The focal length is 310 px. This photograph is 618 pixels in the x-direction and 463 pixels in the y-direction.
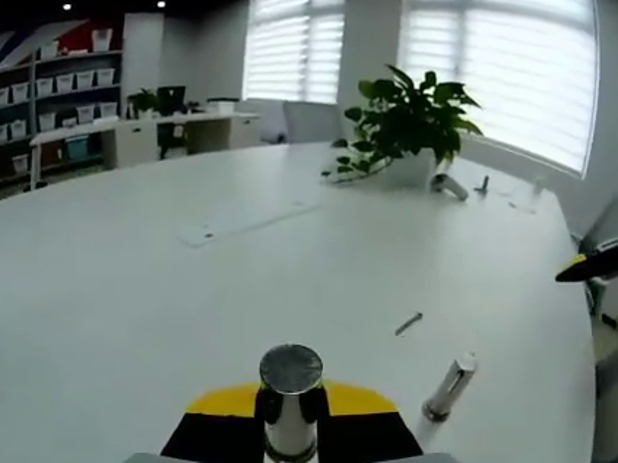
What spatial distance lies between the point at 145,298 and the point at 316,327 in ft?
0.637

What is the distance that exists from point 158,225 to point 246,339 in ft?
0.988

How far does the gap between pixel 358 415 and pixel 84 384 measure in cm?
24.7

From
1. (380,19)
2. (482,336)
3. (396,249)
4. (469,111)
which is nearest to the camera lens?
(482,336)

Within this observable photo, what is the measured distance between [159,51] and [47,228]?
17.711ft

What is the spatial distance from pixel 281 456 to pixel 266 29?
446.9 centimetres

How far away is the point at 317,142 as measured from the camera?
1.489m

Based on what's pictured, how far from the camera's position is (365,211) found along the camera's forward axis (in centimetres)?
64.2

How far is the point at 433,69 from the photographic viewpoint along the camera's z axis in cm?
222.6

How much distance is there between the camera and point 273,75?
362.4cm

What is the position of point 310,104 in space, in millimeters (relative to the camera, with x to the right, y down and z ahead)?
(15, -632, 1454)

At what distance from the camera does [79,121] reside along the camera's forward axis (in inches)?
140.21

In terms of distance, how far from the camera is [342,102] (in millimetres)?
2944

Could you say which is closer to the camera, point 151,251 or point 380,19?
point 151,251

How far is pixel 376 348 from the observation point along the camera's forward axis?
286mm

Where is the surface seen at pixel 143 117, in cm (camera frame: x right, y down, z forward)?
(-170.1, -122.8, 277.0)

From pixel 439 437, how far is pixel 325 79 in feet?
11.284

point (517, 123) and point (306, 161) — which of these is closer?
point (306, 161)

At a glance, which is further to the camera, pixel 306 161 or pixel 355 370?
pixel 306 161

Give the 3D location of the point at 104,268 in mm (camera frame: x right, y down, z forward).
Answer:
(-273, 46, 349)

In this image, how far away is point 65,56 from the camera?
117.21 inches

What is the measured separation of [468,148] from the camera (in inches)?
86.01

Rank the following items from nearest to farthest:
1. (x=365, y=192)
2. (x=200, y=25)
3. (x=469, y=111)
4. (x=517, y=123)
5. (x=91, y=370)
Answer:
(x=91, y=370) → (x=365, y=192) → (x=517, y=123) → (x=469, y=111) → (x=200, y=25)
